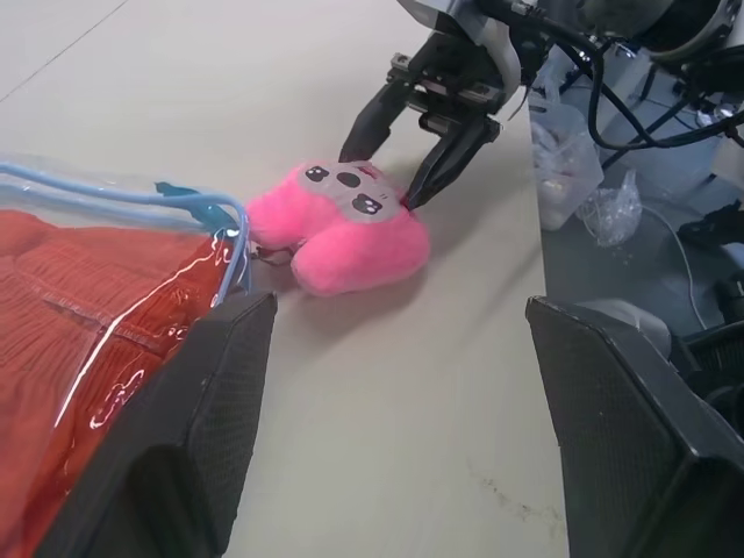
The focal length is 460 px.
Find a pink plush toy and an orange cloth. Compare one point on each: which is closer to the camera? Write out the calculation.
Pink plush toy: at (360, 241), depth ≈ 23.9 cm
Orange cloth: at (101, 301), depth ≈ 19.5 cm
Compare the depths: 19.5 < 23.9
Closer to the camera: orange cloth
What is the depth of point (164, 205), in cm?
25.7
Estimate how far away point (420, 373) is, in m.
0.239
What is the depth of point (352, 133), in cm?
29.6
